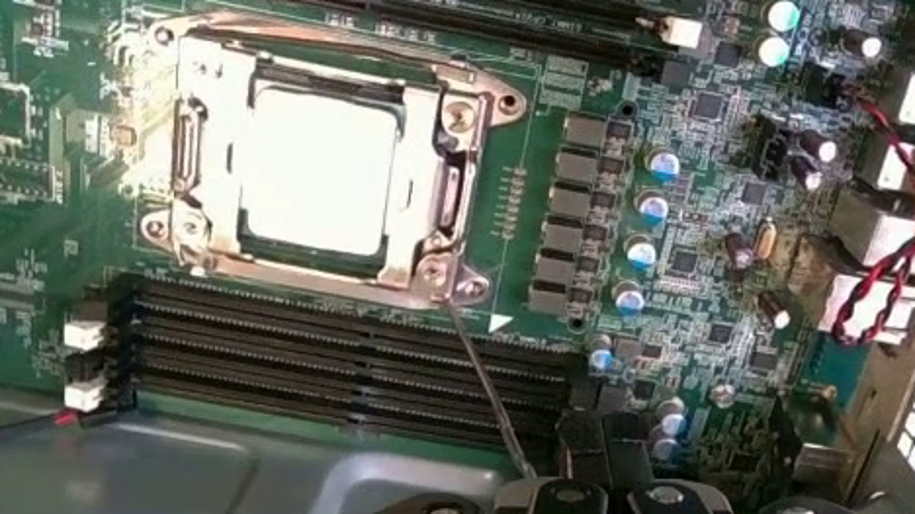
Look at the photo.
Q: To grab the cpu at (317,169) from the side while staying clear of the thin metal lever at (489,391), approach from its right or left side, camera's view?
A: left
Q: Suppose the thin metal lever at (489,391) got nudged directly away from the cpu at (317,169). Would it move to the right or left in the image?
A: right
